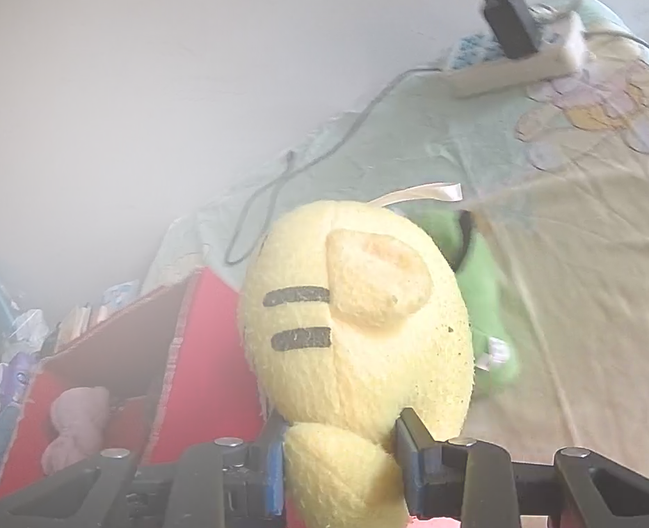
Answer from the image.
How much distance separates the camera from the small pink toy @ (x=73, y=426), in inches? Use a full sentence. The picture puts the small pink toy @ (x=73, y=426) at a depth of 19.1 inches.
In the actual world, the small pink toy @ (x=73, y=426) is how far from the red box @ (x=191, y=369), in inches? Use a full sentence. The straight-line distance between the small pink toy @ (x=73, y=426) and the red box @ (x=191, y=369) is 9.3 inches.
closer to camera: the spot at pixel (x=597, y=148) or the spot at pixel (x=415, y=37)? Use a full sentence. From the camera's viewpoint, the closer of the spot at pixel (x=597, y=148) and the spot at pixel (x=415, y=37) is the spot at pixel (x=597, y=148).
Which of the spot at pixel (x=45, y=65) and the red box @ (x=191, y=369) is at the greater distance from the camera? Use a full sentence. Between the red box @ (x=191, y=369) and the spot at pixel (x=45, y=65), the one that lies farther from the camera is the spot at pixel (x=45, y=65).
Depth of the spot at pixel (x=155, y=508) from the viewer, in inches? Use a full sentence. The camera is separated from the spot at pixel (x=155, y=508) by 3.2 inches.
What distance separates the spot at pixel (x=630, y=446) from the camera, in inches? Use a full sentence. Seen from the camera, the spot at pixel (x=630, y=446) lies at a depth of 9.7 inches.
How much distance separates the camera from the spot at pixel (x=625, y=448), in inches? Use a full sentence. The z-distance from the camera to the spot at pixel (x=625, y=448) is 9.8 inches.
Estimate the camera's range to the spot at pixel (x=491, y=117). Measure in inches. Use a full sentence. From the lens, the spot at pixel (x=491, y=117) is about 20.9 inches away.
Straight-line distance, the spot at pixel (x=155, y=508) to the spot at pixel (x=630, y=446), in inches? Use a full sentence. A string stretched from the spot at pixel (x=155, y=508) to the spot at pixel (x=630, y=446) would measure 10.7 inches.
